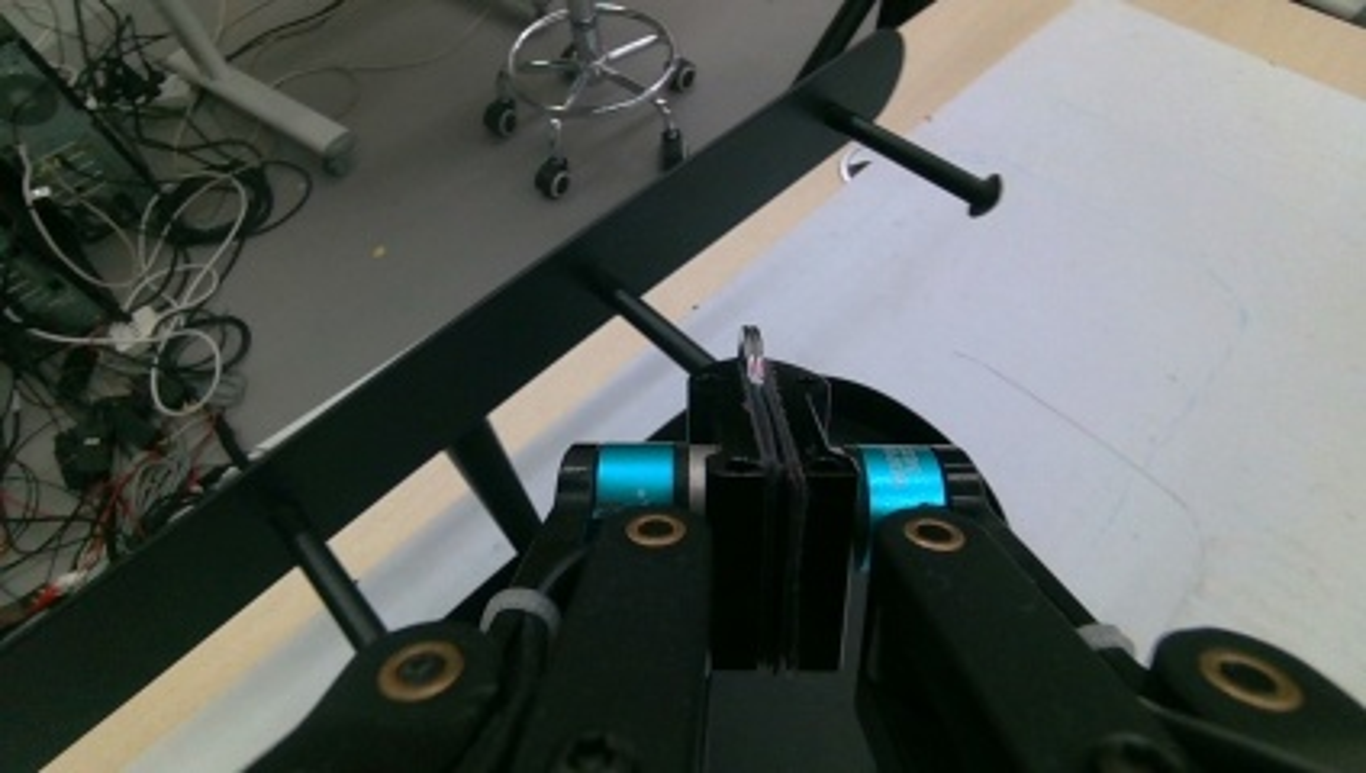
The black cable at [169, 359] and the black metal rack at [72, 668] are 1357 millimetres apart.
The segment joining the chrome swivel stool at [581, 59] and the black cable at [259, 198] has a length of 688 millimetres.
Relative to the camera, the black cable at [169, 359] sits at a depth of 1197 millimetres.
